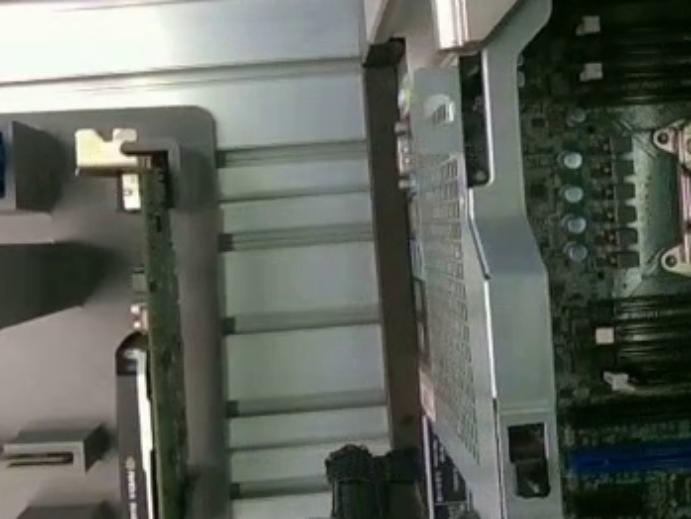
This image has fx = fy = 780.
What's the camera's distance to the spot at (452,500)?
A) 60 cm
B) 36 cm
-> B)
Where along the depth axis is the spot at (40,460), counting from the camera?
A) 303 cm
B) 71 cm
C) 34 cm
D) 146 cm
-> C)
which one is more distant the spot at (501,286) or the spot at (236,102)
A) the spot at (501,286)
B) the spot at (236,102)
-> B)
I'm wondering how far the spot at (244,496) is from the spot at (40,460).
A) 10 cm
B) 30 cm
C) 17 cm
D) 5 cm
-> A)
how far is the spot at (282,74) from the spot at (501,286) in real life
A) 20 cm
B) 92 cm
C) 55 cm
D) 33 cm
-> A)
